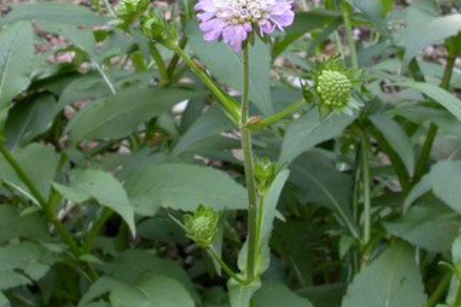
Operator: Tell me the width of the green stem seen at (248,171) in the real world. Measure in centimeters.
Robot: 0.3 centimetres.
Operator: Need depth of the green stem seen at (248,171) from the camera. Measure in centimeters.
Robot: 37.0 centimetres.
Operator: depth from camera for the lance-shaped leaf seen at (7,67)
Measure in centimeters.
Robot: 46.0 centimetres.
